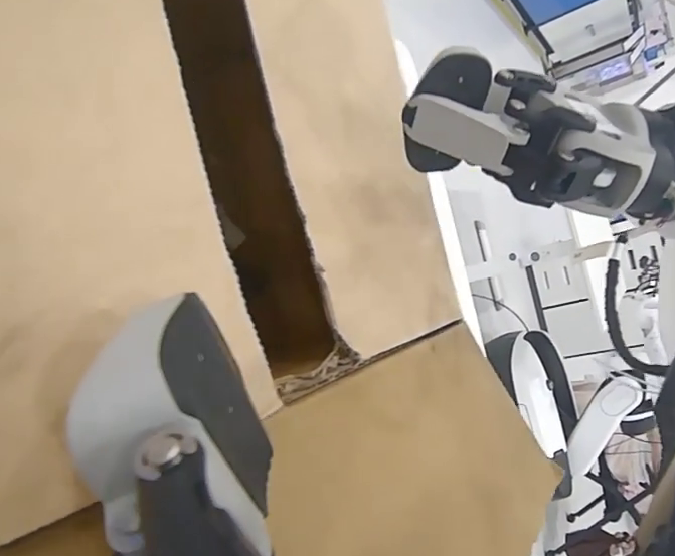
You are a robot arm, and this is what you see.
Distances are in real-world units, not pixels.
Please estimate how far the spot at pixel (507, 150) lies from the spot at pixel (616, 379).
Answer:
about 188.9 cm
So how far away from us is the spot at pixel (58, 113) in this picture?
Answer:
about 13.8 cm
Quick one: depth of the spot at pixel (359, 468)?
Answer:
about 18.9 cm
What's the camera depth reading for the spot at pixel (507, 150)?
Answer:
about 21.7 cm
